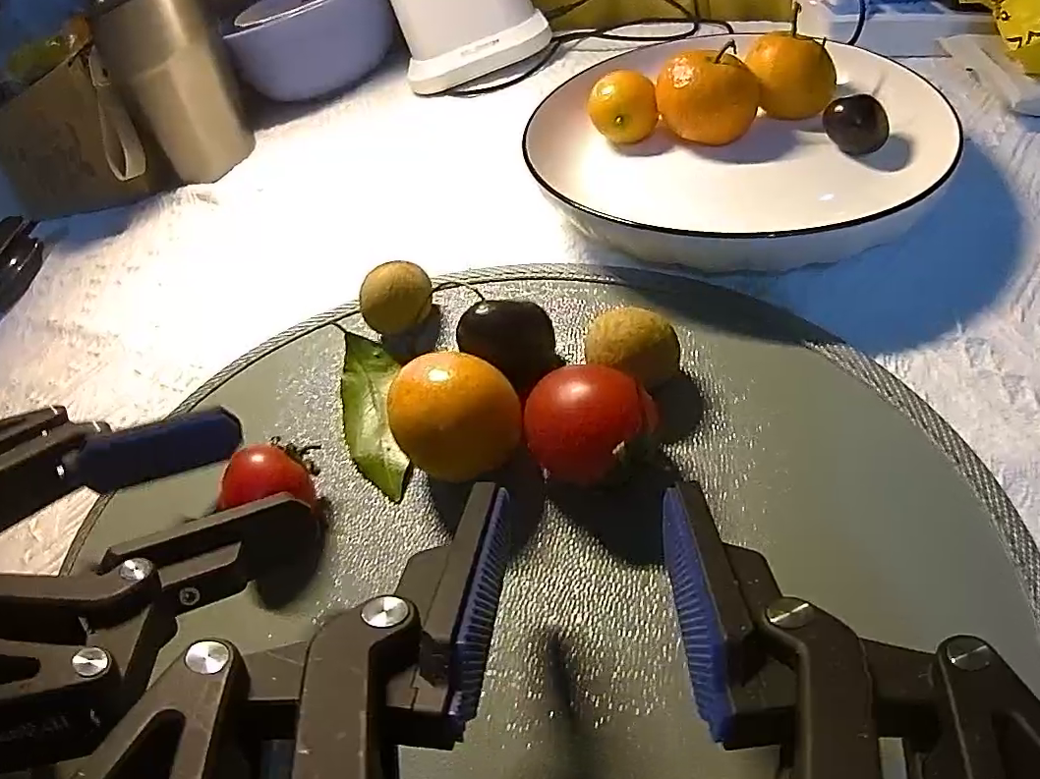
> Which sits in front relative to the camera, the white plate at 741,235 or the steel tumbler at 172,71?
The white plate is closer to the camera.
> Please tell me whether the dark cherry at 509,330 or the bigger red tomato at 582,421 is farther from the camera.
I think the dark cherry.
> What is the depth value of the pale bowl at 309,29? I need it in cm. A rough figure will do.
The depth is 34 centimeters.
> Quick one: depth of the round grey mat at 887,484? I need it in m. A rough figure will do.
Around 0.13 meters.
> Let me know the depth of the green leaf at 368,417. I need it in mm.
About 179 millimeters.
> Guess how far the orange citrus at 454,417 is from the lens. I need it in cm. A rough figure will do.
The orange citrus at 454,417 sits about 14 centimeters away.
